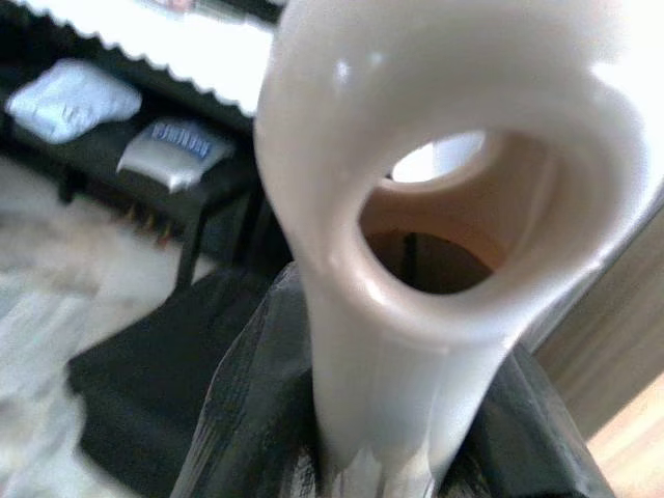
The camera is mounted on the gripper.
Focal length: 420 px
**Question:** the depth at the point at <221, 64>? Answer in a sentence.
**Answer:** It's roughly 792 millimeters from the lens.

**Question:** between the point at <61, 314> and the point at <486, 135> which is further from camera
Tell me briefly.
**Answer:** The point at <61, 314>, by depth.

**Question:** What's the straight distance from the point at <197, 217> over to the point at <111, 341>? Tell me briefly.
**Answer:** Around 286 millimeters.

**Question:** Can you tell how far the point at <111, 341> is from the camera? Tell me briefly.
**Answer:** Looks like 783 millimeters.

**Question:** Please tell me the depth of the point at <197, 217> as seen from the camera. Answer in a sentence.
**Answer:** Its depth is about 877 millimeters.

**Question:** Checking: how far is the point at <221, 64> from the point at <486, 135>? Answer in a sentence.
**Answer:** They're about 831 millimeters apart.

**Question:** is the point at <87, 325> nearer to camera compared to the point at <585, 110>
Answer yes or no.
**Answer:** No

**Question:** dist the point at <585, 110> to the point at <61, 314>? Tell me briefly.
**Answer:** Roughly 1217 millimeters.

